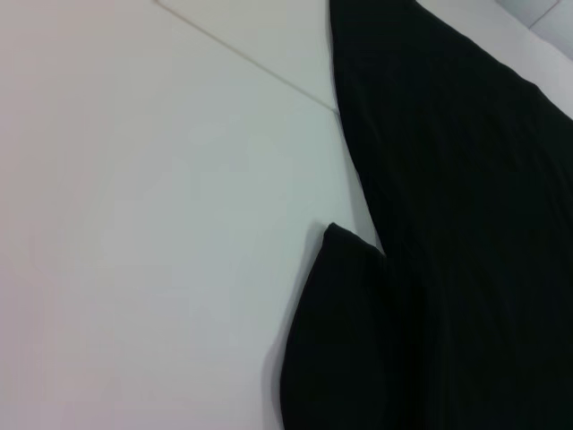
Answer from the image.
**Which object lies further away from the lens, the spot at (568, 133) or the spot at (274, 385)? Tell me briefly.**
The spot at (568, 133) is further away.

**Is the spot at (555, 38) more than 140 cm from where the picture was taken? (Y/N)**
N

**Could you work out the distance between the spot at (555, 38) and the spot at (568, 133)? Round it. Tell me briefly.**
Just about 39 cm.

